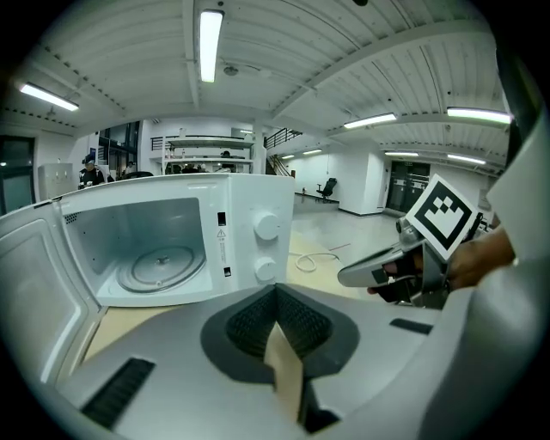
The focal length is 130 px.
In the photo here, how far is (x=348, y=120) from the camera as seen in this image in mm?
2837

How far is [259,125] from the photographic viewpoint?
2.91 meters

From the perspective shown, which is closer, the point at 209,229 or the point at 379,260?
the point at 379,260

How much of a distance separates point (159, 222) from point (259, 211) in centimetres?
36.8

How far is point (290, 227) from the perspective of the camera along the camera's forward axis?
215 millimetres

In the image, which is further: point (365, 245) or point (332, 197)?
point (332, 197)

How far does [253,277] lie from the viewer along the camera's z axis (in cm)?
21.5

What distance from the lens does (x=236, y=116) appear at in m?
2.68

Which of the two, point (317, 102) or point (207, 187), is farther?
point (317, 102)

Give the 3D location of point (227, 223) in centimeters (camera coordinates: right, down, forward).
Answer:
(-7.5, 0.5, 19.8)

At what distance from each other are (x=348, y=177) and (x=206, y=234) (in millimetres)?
5554

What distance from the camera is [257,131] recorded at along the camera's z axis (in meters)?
2.92

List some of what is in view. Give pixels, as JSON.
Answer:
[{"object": "glass turntable", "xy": [164, 265]}]

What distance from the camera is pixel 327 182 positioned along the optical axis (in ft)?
16.61

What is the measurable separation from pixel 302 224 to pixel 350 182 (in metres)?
3.06

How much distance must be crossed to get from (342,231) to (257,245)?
3201mm

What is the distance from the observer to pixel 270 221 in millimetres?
179

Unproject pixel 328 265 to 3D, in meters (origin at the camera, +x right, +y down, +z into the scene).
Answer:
(0.180, 0.151, 0.400)
